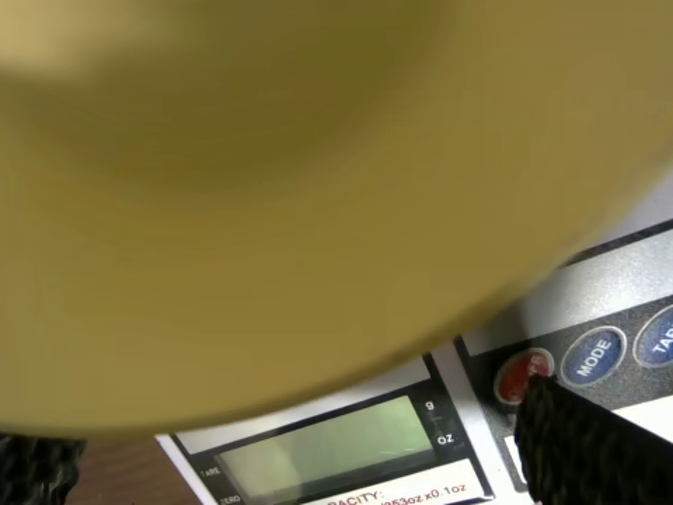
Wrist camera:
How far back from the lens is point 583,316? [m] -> 0.097m
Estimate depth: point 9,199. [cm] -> 6.2cm
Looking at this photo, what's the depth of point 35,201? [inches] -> 2.5in
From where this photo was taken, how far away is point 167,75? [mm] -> 75mm
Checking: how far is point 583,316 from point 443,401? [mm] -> 35mm
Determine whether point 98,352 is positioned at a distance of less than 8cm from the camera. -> yes
